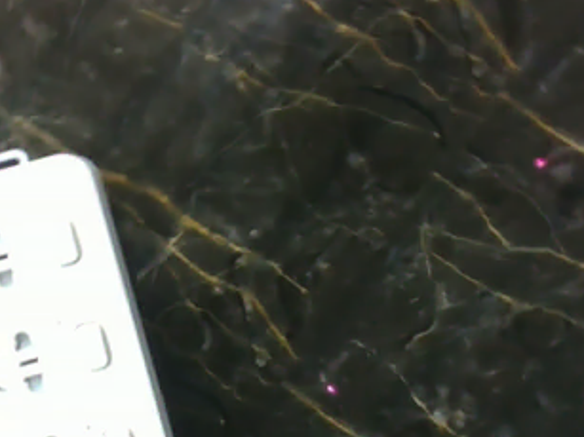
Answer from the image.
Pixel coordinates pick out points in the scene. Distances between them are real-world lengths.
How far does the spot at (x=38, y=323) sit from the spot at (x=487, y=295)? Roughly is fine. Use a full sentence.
Taking depth into account, the spot at (x=487, y=295) and the spot at (x=38, y=323) are 0.18 metres apart.
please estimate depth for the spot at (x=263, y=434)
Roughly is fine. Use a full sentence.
In this image, the depth of the spot at (x=263, y=434) is roughly 0.36 metres.
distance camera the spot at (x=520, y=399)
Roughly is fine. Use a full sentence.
The camera sees the spot at (x=520, y=399) at a depth of 0.37 metres.
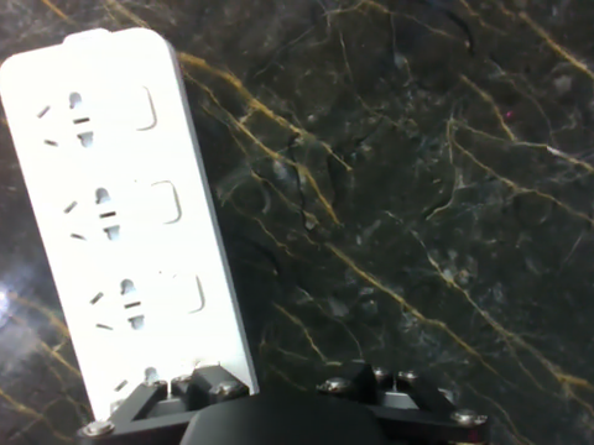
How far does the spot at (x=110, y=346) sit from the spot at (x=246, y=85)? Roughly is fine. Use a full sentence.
Taking depth into account, the spot at (x=246, y=85) and the spot at (x=110, y=346) are 0.14 metres apart.
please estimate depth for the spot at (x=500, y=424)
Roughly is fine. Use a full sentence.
In this image, the depth of the spot at (x=500, y=424) is roughly 0.30 metres.
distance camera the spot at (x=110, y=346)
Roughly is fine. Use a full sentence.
The camera sees the spot at (x=110, y=346) at a depth of 0.25 metres.
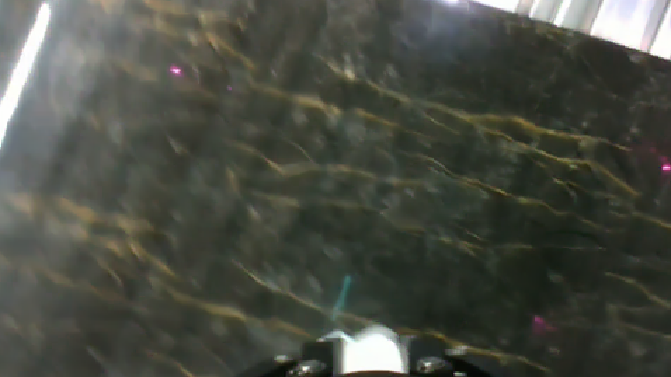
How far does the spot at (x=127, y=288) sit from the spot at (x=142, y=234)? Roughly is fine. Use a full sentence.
Taking depth into account, the spot at (x=142, y=234) and the spot at (x=127, y=288) are 0.04 metres apart.
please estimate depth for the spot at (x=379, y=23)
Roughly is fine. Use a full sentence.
In this image, the depth of the spot at (x=379, y=23) is roughly 0.41 metres.
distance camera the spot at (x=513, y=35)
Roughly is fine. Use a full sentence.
The camera sees the spot at (x=513, y=35) at a depth of 0.40 metres.
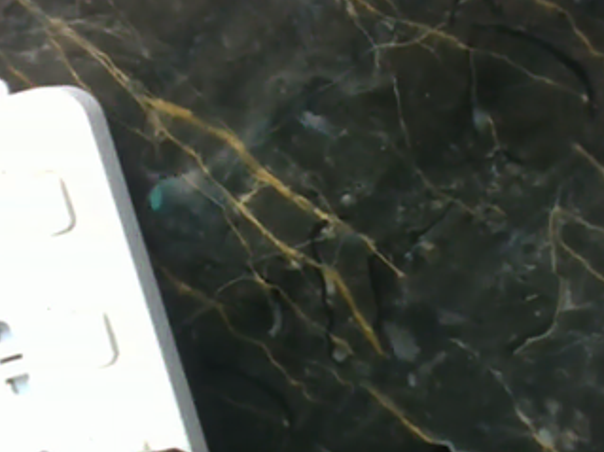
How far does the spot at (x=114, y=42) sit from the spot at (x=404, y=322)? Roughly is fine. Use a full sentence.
Taking depth into account, the spot at (x=404, y=322) and the spot at (x=114, y=42) are 0.13 metres apart.
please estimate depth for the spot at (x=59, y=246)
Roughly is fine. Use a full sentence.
In this image, the depth of the spot at (x=59, y=246) is roughly 0.25 metres.
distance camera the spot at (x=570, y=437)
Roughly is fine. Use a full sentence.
The camera sees the spot at (x=570, y=437) at a depth of 0.29 metres.
